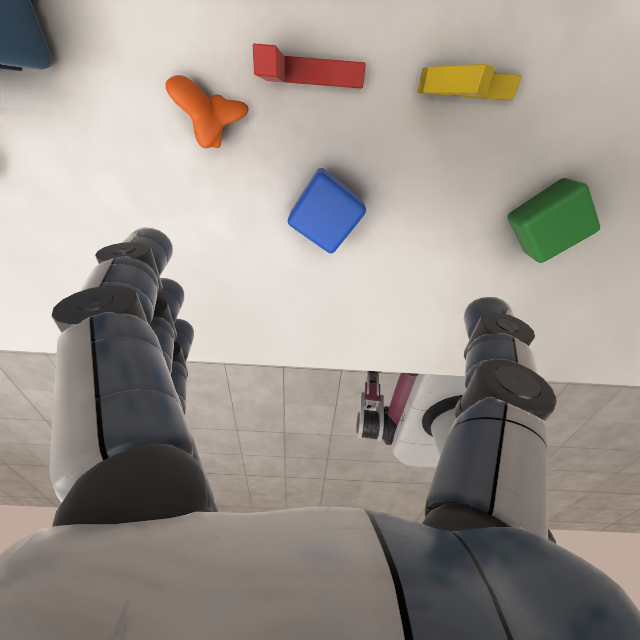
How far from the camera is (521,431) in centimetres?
7.1

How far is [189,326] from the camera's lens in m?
0.144

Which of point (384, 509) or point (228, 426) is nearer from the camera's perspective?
point (228, 426)

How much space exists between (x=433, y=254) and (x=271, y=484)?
2.454 metres

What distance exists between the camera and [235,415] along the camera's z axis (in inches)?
67.66

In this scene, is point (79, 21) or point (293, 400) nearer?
point (79, 21)

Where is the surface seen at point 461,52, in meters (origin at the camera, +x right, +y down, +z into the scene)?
(0.097, -0.183, 0.195)

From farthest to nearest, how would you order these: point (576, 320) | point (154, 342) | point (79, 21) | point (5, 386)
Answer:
point (5, 386) → point (576, 320) → point (79, 21) → point (154, 342)

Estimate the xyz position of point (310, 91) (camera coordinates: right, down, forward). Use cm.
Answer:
(-0.7, -16.8, 20.9)

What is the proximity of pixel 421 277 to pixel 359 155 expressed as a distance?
0.134 meters

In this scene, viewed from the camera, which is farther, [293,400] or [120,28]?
[293,400]

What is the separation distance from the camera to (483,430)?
0.072 m

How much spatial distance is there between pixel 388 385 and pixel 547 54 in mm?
1457

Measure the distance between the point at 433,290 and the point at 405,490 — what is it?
2.481 meters

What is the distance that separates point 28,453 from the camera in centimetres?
203.3

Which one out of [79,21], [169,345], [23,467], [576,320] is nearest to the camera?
[169,345]

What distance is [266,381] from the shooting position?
1531 millimetres

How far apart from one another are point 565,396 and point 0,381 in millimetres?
3114

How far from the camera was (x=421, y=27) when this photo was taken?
0.617 ft

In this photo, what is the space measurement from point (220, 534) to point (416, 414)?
824 millimetres

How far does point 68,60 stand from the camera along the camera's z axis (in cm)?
20.1

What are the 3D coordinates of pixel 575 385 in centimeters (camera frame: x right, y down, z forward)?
(135.5, 34.7, 150.7)

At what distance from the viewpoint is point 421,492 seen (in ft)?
7.525
